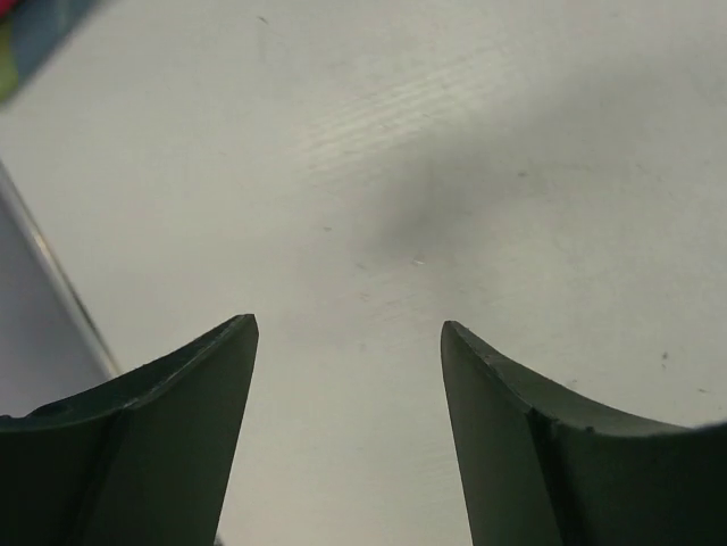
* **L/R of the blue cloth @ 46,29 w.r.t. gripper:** Left
